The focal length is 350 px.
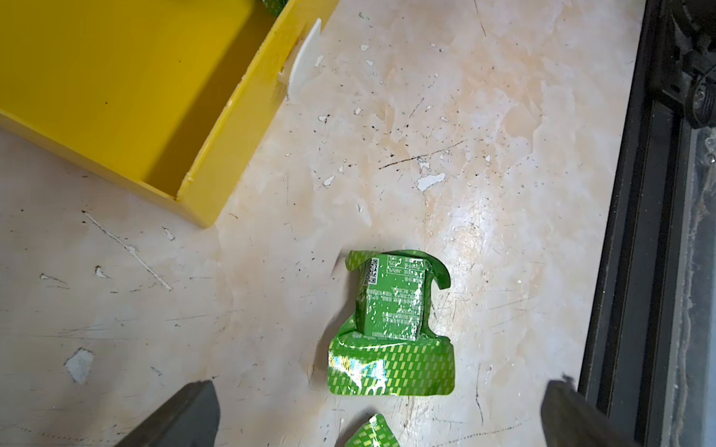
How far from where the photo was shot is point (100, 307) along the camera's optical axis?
0.181 metres

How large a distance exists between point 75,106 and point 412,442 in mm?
247

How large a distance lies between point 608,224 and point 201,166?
270mm

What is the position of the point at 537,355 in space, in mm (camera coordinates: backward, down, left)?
(-221, 77, -113)

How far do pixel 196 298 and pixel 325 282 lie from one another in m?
0.067

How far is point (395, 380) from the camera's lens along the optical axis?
0.190 m

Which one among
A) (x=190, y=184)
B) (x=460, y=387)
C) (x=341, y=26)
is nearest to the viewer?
(x=190, y=184)

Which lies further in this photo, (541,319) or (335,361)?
(541,319)

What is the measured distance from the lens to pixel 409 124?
236mm

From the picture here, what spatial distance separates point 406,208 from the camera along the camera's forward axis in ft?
0.733

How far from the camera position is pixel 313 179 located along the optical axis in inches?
8.47

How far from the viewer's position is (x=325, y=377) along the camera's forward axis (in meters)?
0.195

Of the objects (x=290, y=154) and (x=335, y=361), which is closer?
(x=335, y=361)

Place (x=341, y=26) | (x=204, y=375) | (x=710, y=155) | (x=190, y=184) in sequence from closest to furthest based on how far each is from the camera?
(x=190, y=184) → (x=204, y=375) → (x=341, y=26) → (x=710, y=155)

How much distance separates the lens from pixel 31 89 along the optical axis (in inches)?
7.39

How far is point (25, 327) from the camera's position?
0.173 metres

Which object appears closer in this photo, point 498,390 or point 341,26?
point 498,390

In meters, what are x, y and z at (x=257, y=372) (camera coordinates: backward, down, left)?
(-0.189, 0.071, 0.051)

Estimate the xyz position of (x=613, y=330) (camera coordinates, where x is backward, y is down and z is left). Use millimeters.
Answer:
(-234, 66, -171)

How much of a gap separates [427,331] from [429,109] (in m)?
0.138

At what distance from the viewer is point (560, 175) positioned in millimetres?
253

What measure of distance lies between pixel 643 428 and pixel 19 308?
1.150 ft

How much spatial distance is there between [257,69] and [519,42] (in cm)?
22.3
